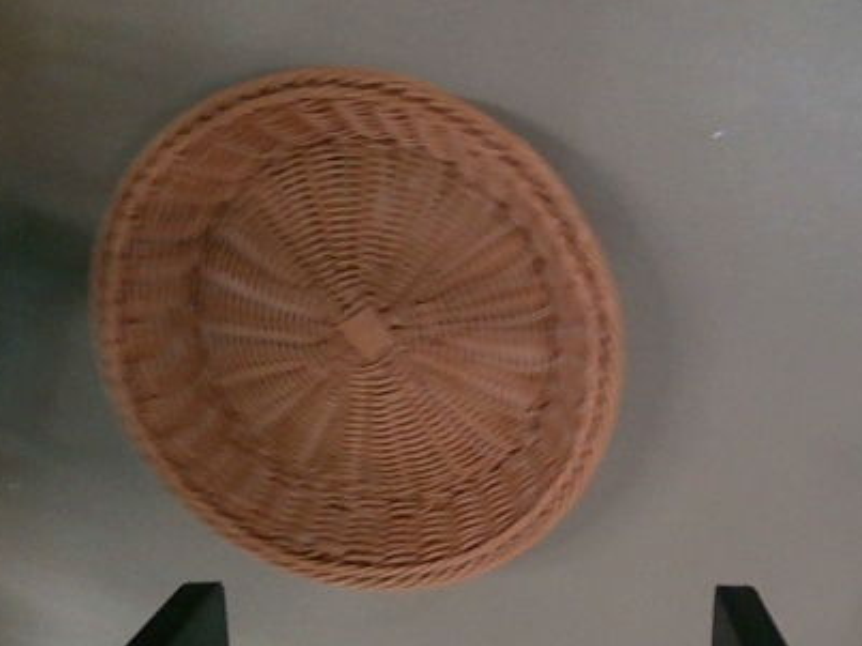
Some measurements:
1. To pick up the reddish-brown wicker basket, how wide is it across?
about 11.4 inches
